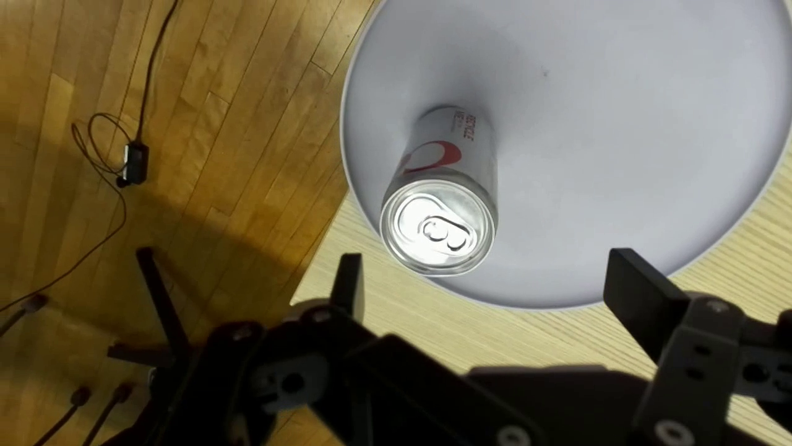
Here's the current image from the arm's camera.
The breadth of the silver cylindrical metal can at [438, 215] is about 0.052 m.
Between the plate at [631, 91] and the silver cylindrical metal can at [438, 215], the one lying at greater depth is the plate.
